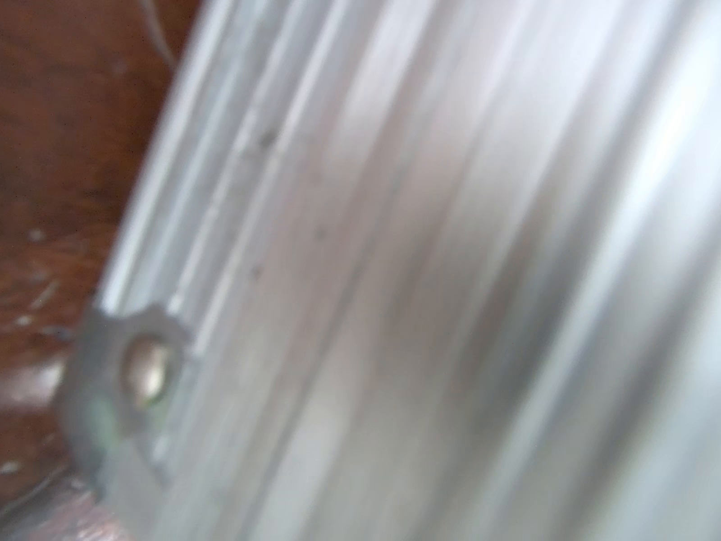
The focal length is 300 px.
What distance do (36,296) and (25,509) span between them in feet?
0.136

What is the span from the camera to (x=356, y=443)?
2.51 inches

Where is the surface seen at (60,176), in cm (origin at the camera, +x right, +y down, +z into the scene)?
(-3.8, -1.1, 3.7)

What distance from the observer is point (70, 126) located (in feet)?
0.116

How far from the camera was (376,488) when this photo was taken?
0.208ft

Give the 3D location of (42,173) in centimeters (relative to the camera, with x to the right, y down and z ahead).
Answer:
(-3.9, -1.1, 3.5)

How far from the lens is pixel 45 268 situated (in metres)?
0.039

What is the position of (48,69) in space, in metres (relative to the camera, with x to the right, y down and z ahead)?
(-0.035, -0.021, 0.032)

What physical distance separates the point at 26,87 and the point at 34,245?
0.018 meters

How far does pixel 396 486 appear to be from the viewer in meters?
0.062

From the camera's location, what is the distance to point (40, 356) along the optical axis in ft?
0.142

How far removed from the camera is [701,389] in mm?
38

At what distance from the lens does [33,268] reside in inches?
1.50

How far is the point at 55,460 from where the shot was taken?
0.172 feet
